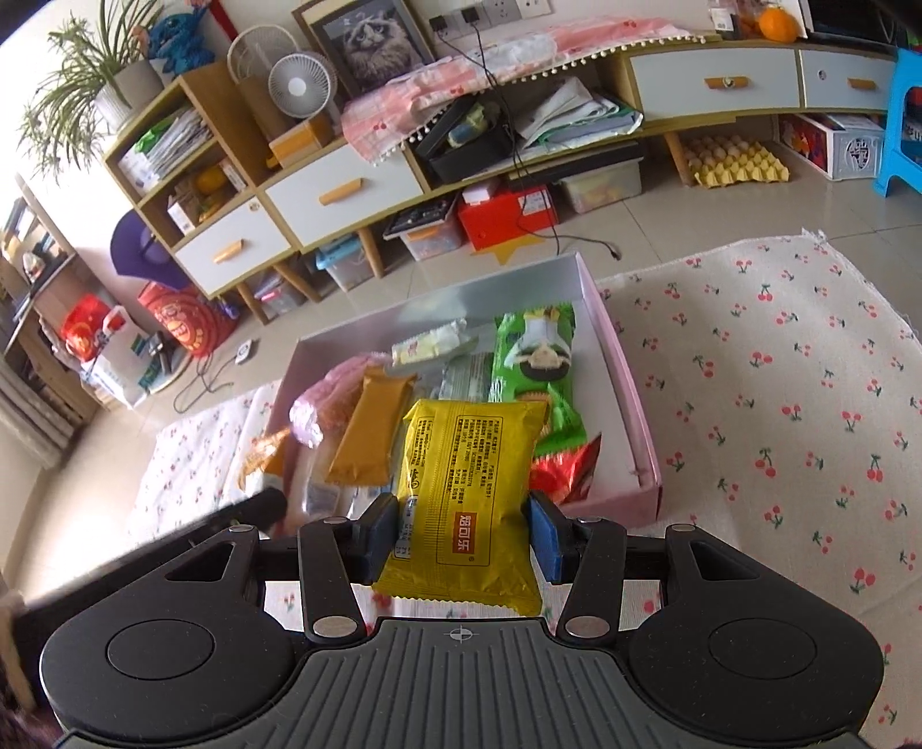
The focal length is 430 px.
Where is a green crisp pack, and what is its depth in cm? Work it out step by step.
Pixel: (533, 357)
Edges: (491, 386), (571, 378)
Apparent size = √((571 - 491)² + (386 - 378)²) = 80 px
True size ≈ 4.7 cm
Distance from the camera = focal length · true size / apparent size = 430 · 4.7 / 80 = 25.3 cm
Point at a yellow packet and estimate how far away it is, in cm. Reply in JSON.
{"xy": [462, 542], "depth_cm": 12.7}
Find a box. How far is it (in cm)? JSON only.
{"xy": [603, 383], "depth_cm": 27.1}
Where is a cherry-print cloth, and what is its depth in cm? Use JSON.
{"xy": [776, 370], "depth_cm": 22.3}
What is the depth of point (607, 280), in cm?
33.2
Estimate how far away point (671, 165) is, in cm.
95.5
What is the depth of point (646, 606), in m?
0.180
